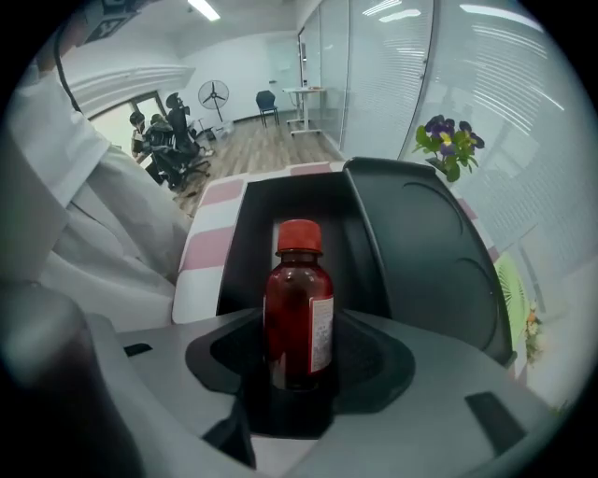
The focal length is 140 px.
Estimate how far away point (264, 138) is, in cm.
194.4
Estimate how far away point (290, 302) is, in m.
0.077
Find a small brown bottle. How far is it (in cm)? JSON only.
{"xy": [299, 302], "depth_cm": 7.6}
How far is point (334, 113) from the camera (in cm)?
155.1
